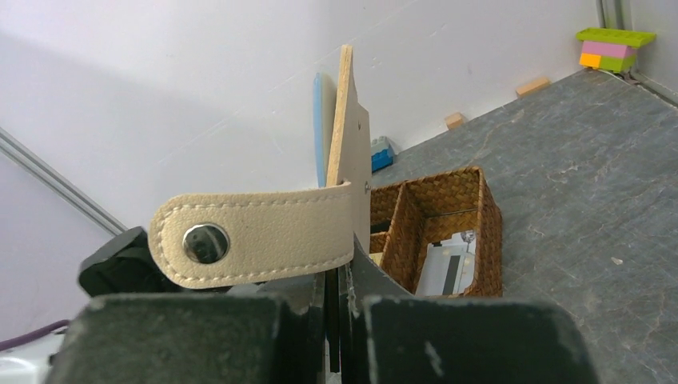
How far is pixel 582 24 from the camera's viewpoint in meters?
0.560

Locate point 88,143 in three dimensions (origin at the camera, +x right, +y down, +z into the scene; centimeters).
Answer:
(-58.7, -11.7, 80.8)

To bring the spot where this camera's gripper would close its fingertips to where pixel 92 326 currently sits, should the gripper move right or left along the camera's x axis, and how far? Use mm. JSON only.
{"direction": "left", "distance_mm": 22}

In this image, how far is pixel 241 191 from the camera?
851 mm

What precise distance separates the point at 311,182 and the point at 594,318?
600 mm

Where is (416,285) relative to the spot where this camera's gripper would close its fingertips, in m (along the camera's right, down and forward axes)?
(0.101, 0.099, 0.284)

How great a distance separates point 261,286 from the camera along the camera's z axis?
8.3cm

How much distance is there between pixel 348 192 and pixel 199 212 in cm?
3.8

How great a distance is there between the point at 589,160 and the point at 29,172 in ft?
3.750

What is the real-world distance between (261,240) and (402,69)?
62.1cm

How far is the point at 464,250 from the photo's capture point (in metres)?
0.432

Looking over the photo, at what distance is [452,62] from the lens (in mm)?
619

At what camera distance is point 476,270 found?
319 mm

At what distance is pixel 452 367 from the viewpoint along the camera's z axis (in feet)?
0.098

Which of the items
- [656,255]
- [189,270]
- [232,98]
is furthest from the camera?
[232,98]

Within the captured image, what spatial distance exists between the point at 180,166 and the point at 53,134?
30.1 centimetres

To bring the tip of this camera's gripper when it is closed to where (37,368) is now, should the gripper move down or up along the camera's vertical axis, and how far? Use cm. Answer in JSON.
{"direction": "down", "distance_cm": 12.9}

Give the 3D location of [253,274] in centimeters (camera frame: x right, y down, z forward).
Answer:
(-1.9, 1.8, 7.9)

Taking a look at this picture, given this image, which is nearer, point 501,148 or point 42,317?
point 501,148

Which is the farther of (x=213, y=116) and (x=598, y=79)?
(x=213, y=116)

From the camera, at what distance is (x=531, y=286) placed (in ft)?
1.183

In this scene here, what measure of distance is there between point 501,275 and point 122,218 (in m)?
0.969

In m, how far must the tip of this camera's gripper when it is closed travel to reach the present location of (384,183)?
0.514

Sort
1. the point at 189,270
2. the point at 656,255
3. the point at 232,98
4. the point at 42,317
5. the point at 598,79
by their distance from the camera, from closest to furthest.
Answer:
the point at 189,270, the point at 656,255, the point at 598,79, the point at 232,98, the point at 42,317

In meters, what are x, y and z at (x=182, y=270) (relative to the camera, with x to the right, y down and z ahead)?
(-0.034, 0.017, 0.075)

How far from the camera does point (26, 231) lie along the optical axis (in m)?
0.788
